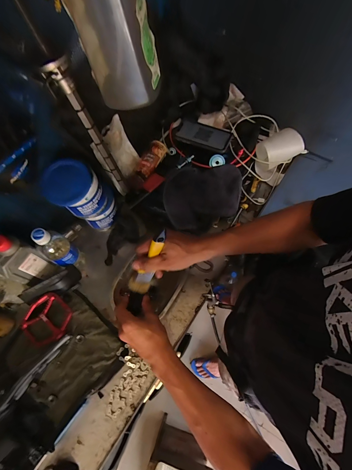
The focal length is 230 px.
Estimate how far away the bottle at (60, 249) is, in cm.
55.0
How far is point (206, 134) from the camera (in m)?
0.627
